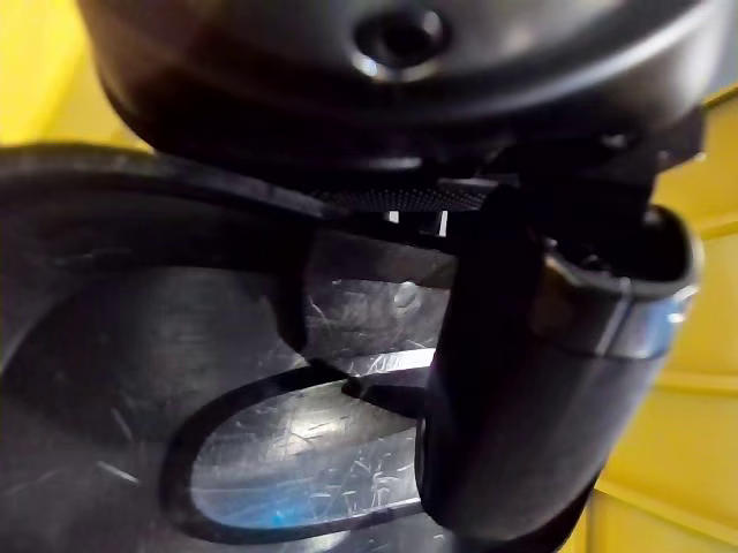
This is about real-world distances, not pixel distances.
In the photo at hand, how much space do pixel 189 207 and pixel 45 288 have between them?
0.045 metres

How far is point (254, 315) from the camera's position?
0.091 m

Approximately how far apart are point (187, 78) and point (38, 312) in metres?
0.070

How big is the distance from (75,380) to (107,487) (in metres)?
0.037

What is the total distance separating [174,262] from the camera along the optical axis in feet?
0.252

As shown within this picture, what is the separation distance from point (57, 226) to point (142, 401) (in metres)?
0.061

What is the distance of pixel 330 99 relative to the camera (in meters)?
0.050

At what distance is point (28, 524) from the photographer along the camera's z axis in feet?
0.299

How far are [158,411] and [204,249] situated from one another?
6.3 cm

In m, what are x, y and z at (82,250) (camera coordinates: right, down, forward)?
(-0.066, -0.010, 0.075)

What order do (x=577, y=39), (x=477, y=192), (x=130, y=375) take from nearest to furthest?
1. (x=577, y=39)
2. (x=477, y=192)
3. (x=130, y=375)

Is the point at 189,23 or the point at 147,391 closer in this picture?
the point at 189,23

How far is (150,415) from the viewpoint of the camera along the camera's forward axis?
0.105 m

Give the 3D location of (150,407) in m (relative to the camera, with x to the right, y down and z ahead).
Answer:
(-0.071, 0.033, 0.104)

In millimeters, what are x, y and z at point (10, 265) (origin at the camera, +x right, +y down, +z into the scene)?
(-80, -7, 72)

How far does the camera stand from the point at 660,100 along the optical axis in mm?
49

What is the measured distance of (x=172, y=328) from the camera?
0.099 meters

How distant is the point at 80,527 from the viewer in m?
0.100

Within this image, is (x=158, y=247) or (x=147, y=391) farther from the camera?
(x=147, y=391)

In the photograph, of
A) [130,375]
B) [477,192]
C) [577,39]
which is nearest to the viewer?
[577,39]

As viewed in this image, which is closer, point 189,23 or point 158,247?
point 189,23

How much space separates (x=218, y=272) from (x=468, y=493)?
0.237 ft

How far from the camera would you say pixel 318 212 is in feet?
0.232
